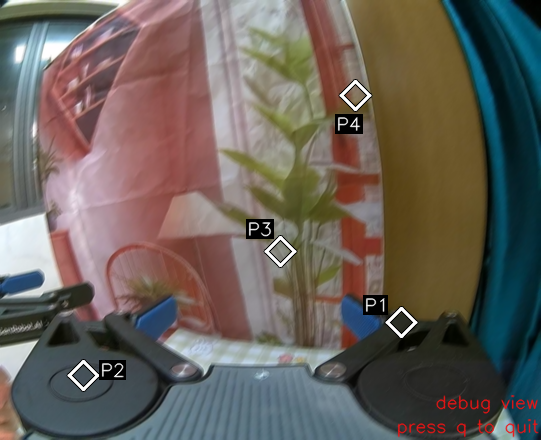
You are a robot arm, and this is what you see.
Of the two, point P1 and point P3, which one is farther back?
point P3
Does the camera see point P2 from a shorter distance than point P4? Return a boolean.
true
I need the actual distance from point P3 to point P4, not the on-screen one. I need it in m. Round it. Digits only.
0.43
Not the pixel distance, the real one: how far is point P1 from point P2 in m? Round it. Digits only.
0.10
